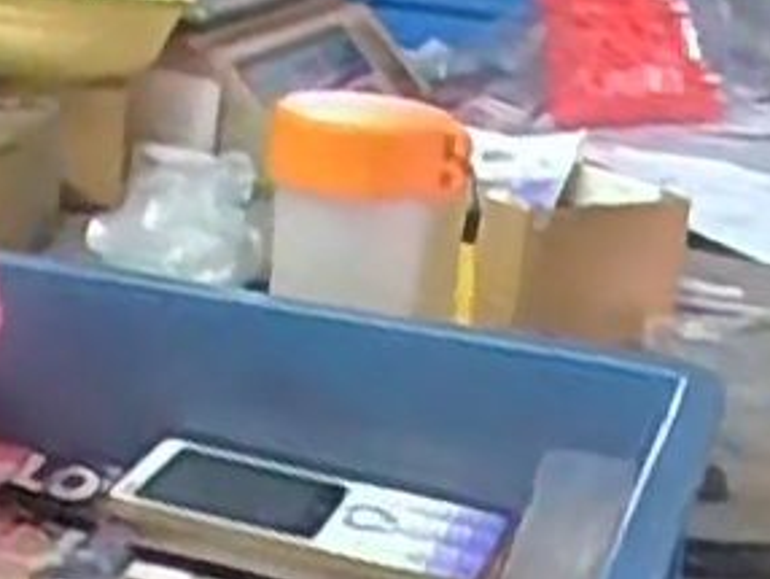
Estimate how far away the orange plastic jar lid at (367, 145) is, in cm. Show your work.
Edges: (266, 145), (470, 145)
True size ≈ 8.0 cm
Apparent size = 470 − 266 = 204 px
Focal length ≈ 1790 px
Depth = focal length × true size / apparent size = 1790 × 8.0 / 204 = 70.2 cm
